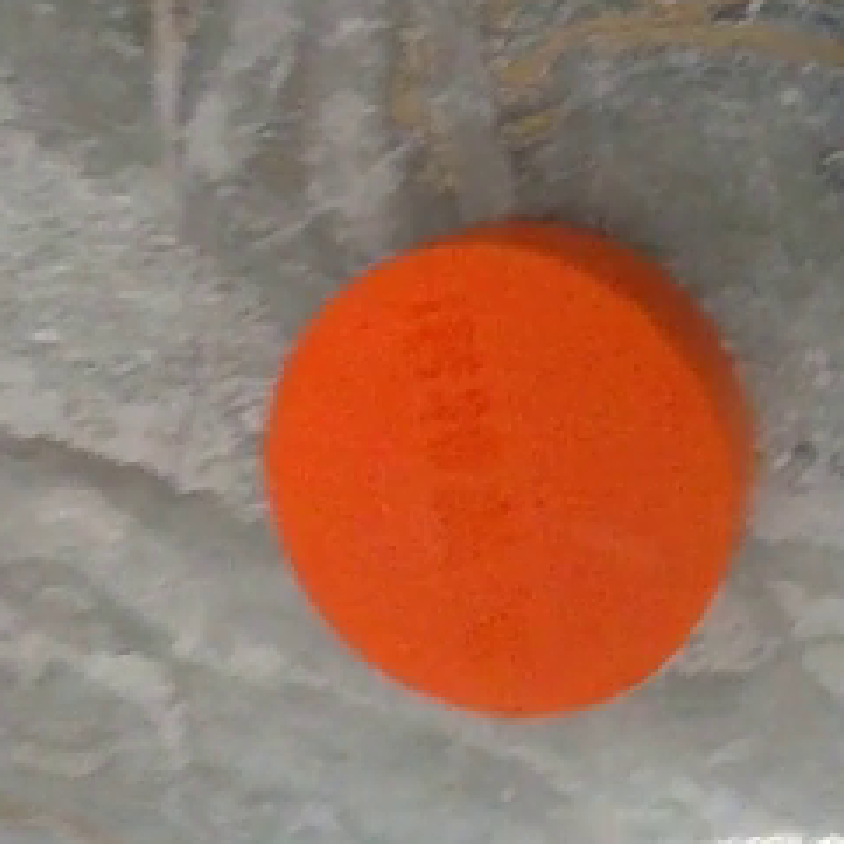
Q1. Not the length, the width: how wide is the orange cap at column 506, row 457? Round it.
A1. 5 cm

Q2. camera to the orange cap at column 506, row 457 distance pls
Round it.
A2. 14 cm

